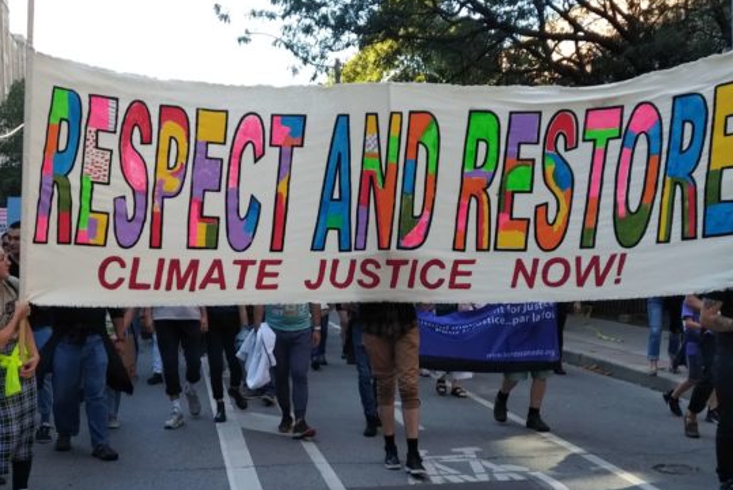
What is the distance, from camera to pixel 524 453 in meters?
7.99

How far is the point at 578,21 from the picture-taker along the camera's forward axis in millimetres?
19277

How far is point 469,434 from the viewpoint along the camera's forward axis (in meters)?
8.83

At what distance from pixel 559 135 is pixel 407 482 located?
2.62 m

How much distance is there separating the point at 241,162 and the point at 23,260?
3.95 feet

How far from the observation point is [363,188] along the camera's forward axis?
222 inches

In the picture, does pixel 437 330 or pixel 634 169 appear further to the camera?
pixel 437 330

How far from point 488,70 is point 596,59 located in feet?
6.49

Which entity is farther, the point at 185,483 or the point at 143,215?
the point at 185,483

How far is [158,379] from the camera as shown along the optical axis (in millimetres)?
11942

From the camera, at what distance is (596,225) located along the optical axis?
584 cm

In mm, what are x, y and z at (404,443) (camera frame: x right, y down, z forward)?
(310, 1611, 8347)

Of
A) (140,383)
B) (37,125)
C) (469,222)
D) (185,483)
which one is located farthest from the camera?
(140,383)

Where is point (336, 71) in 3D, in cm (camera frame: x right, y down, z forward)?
(-57, -331, 2002)

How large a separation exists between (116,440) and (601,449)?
13.0 ft

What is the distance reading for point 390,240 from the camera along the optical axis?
5706 mm

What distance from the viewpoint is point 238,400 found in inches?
397

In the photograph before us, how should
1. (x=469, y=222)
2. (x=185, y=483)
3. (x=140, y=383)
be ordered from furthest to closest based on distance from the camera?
(x=140, y=383)
(x=185, y=483)
(x=469, y=222)

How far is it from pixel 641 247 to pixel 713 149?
68 cm

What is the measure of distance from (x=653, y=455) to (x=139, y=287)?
4.64 m

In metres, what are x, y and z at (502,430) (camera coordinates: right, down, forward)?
(1.20, 1.63, 9.00)

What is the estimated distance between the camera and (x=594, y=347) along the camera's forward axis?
1534cm

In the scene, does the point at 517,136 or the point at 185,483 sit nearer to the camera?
the point at 517,136
